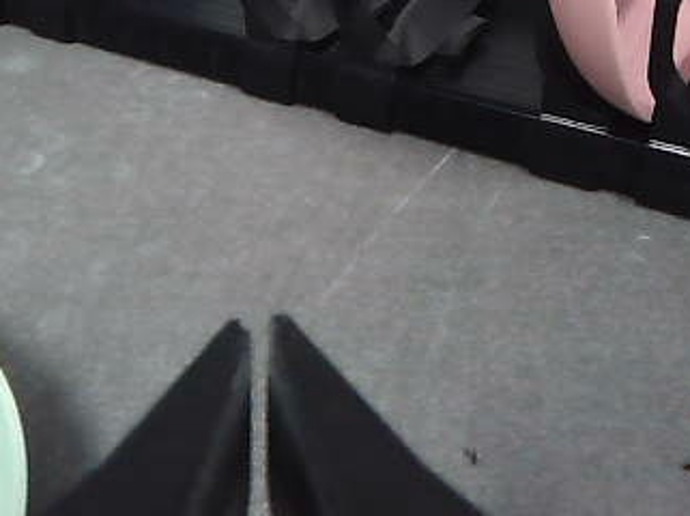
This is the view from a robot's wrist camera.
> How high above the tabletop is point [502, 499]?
0.000 m
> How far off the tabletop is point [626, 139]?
0.023 m
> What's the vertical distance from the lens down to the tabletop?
0.212 m
